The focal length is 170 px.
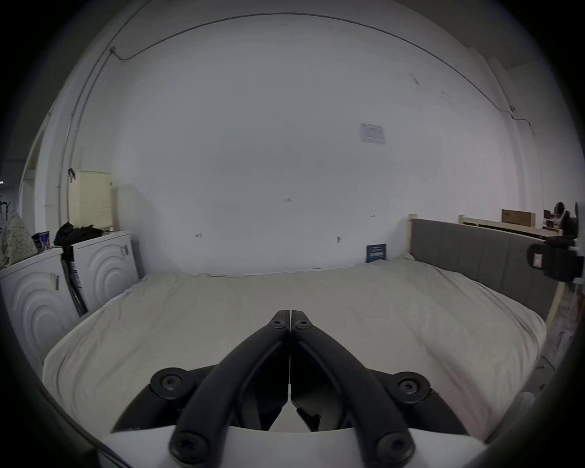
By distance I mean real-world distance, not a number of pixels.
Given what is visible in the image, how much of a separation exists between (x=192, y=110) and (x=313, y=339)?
1.528 meters

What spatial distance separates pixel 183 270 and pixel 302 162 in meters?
1.157

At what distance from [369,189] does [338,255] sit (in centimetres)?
52.7

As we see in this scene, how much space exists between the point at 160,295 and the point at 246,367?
3.159 feet

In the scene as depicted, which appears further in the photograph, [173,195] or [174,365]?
[173,195]

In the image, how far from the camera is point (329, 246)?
118.1cm

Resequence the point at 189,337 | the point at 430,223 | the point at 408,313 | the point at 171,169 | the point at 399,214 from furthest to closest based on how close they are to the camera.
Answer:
the point at 399,214, the point at 171,169, the point at 430,223, the point at 408,313, the point at 189,337

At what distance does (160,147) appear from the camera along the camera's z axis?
38.12 inches

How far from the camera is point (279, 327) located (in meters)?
0.086

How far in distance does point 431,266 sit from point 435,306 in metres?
0.451

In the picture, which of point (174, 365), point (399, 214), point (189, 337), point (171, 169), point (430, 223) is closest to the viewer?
point (174, 365)

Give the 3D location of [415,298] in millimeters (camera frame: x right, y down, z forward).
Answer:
(530, 274, 600)

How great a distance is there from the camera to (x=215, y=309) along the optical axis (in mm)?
637

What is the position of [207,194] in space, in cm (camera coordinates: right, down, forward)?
(-57.4, -27.3, 106.5)

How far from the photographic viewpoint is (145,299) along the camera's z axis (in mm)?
628

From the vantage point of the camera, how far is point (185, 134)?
0.974 meters

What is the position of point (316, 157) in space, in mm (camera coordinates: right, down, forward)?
(158, -522, 1087)

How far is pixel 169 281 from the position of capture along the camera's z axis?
86.8 cm

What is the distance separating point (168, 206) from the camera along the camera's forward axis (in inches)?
41.38

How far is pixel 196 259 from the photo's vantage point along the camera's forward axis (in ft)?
3.682

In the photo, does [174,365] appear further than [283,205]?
No

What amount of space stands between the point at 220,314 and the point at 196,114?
1333 mm

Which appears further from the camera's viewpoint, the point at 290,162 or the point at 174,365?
the point at 290,162
